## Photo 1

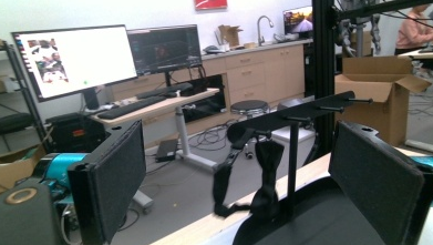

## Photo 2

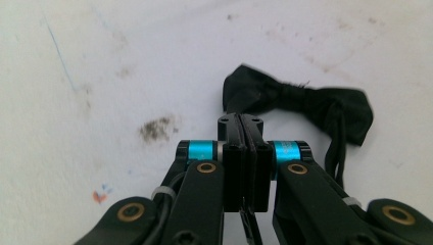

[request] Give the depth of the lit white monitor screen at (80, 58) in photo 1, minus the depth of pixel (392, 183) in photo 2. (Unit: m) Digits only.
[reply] 1.27
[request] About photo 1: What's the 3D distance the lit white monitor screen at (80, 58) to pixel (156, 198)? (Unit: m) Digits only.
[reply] 1.02
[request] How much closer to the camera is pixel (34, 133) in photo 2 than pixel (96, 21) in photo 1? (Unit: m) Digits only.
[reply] 2.44
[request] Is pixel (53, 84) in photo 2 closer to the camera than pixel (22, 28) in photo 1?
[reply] yes
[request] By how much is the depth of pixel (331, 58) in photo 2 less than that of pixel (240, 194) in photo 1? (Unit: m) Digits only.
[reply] 1.42
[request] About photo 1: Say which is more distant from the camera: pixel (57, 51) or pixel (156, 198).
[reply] pixel (156, 198)
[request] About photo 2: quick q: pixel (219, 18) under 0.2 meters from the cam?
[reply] no
